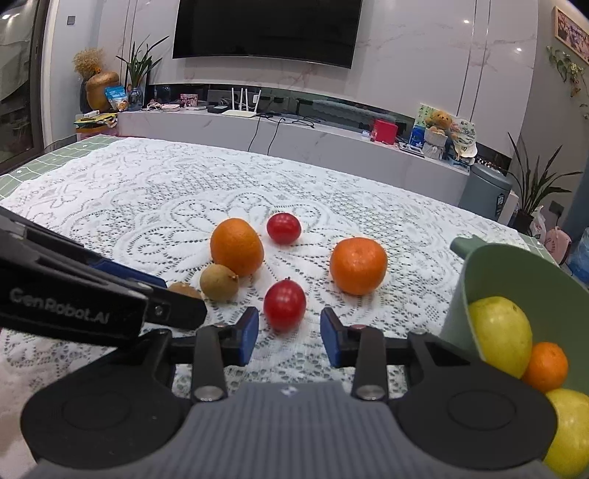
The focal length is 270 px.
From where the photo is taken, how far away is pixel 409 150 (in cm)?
137.1

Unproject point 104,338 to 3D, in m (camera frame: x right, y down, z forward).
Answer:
(-0.059, 0.028, 0.070)

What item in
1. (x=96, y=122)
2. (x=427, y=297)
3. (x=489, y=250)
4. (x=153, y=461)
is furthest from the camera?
(x=96, y=122)

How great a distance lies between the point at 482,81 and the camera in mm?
1166

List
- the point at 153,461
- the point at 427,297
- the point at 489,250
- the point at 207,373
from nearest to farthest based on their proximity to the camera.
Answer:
1. the point at 153,461
2. the point at 207,373
3. the point at 489,250
4. the point at 427,297

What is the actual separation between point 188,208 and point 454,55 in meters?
1.787

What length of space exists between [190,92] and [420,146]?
5.466 ft

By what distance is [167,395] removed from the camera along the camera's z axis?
5.1cm

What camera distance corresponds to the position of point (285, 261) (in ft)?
0.808

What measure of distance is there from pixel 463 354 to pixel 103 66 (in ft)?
9.410

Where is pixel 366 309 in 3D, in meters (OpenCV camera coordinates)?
(0.059, 0.048, 0.209)

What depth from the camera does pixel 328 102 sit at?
5.155 feet

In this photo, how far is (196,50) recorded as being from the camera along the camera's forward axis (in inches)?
56.16

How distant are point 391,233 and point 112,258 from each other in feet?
0.997

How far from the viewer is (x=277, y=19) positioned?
122.8 cm

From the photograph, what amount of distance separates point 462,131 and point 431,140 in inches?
9.92

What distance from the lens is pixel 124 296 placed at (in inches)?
2.90

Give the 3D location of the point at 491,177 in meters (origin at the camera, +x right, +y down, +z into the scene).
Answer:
(0.986, -0.346, 1.057)

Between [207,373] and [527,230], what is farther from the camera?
[527,230]

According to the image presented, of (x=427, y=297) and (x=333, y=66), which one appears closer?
(x=427, y=297)

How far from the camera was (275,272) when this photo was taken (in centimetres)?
23.2

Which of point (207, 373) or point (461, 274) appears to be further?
point (461, 274)

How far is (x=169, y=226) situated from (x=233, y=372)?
6.88 inches
